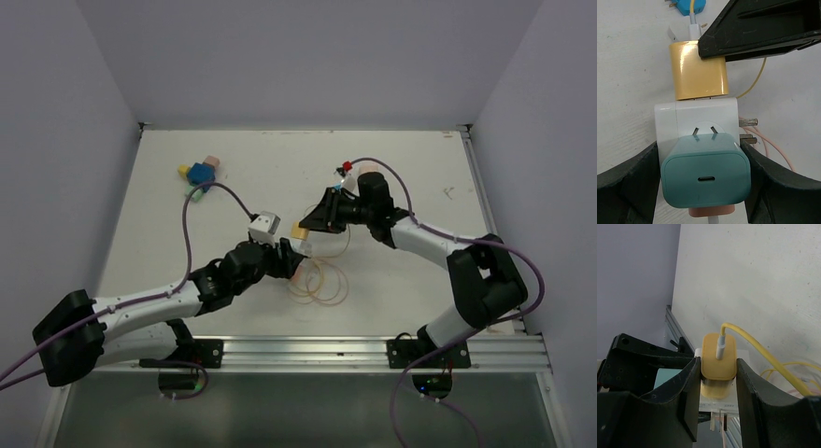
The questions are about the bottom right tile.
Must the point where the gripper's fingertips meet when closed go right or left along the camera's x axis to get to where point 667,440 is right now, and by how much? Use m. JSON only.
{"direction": "left", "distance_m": 0.022}

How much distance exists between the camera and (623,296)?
65.1 cm

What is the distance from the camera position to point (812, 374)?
8.65 inches

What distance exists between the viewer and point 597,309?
0.641 meters

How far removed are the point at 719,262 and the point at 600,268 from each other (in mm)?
401

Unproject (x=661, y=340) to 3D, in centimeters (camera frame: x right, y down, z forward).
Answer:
(-20.7, 2.0, 82.3)

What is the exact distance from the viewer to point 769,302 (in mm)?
275

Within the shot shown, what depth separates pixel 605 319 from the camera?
26.47 inches

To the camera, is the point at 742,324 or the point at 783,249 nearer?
the point at 783,249

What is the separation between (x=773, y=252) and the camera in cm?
26.0

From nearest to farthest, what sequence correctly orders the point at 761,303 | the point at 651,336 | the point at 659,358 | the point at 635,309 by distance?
the point at 659,358
the point at 761,303
the point at 635,309
the point at 651,336

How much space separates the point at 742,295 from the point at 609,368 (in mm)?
237

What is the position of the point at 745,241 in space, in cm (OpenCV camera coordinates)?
(6.2, -16.4, 31.3)

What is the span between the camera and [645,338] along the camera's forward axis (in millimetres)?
785

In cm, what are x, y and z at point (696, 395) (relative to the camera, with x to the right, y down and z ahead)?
(-0.7, 3.2, 9.8)

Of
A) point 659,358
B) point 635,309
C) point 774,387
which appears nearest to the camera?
point 774,387

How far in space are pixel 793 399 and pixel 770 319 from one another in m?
0.259

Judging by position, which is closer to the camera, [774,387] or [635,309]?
[774,387]

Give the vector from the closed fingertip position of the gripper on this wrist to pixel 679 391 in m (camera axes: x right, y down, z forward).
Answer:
(-0.021, 0.004, -0.069)

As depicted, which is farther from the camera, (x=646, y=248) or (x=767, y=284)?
(x=646, y=248)

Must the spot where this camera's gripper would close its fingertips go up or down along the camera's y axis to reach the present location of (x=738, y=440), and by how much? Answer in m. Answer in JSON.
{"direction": "down", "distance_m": 0.201}

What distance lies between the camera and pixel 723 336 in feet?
0.423

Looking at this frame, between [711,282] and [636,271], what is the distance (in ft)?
1.066

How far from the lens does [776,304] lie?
26.2 centimetres

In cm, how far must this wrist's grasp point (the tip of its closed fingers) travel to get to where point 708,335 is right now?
2.3

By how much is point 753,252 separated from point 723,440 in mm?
391

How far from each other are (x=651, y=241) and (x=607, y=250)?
0.130m
